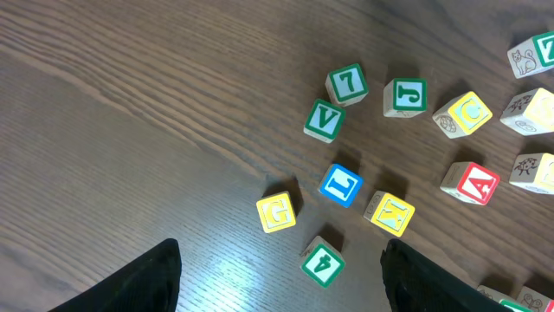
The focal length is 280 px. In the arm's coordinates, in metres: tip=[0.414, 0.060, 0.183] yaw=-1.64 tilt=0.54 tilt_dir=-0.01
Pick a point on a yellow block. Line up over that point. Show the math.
Yellow block: pixel (275, 211)
Spot straight below the gripper: (283, 208)
Error right in the image ≈ -0.008 m
Error up in the image ≈ -0.003 m
Image right, in the arm's axes = (cos(yaw), sin(yaw)) = (cos(-1.64), sin(-1.64)) = (-0.069, -0.998)
Image up, in the arm's axes = (-sin(yaw), cos(yaw)) = (0.998, -0.069)
Move = error right · image right + error up · image up = -0.008 · (-0.069, -0.998) + (-0.003) · (0.998, -0.069) = (-0.002, 0.008) m
New position = tip + move = (0.414, 0.060) + (-0.002, 0.008) = (0.412, 0.068) m
Distance to move = √((-0.002)² + 0.008²) = 0.008 m
Lined up before the move (within 0.02 m)? 0.008 < 0.02, so yes
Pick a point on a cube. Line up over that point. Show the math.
Cube: pixel (344, 82)
Spot straight below the gripper: (283, 208)
Error right in the image ≈ 0.055 m
Error up in the image ≈ 0.115 m
Image right, in the arm's axes = (cos(yaw), sin(yaw)) = (cos(-1.64), sin(-1.64)) = (-0.069, -0.998)
Image up, in the arm's axes = (-sin(yaw), cos(yaw)) = (0.998, -0.069)
Move = error right · image right + error up · image up = 0.055 · (-0.069, -0.998) + 0.115 · (0.998, -0.069) = (0.111, -0.063) m
New position = tip + move = (0.414, 0.060) + (0.111, -0.063) = (0.525, -0.003) m
Distance to move = √(0.111² + (-0.063)²) = 0.128 m
Lined up before the move (within 0.02 m)? 0.128 ≥ 0.02, so no
